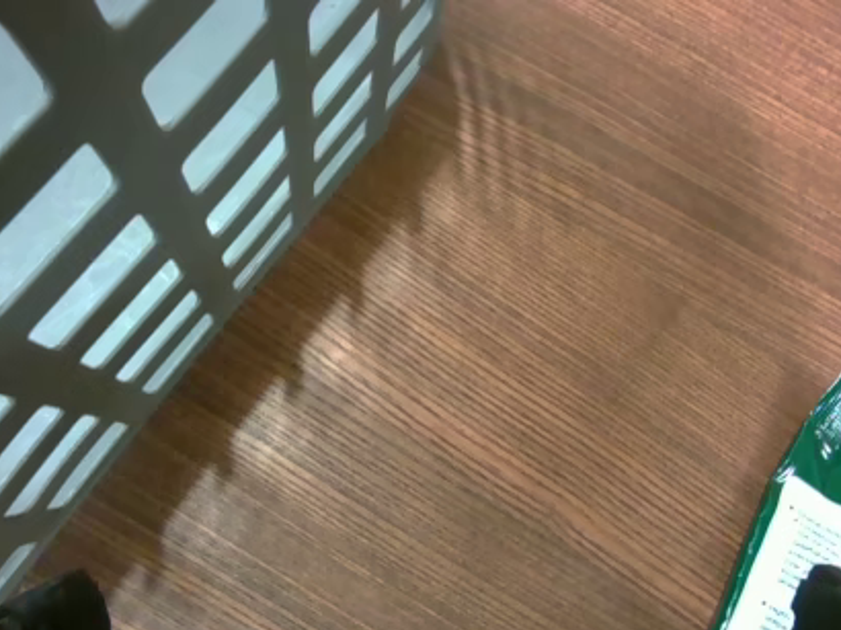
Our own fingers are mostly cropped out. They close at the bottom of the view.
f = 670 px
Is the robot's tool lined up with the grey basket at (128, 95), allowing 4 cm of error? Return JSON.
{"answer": false}
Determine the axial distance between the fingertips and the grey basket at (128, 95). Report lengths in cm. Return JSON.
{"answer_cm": 3}
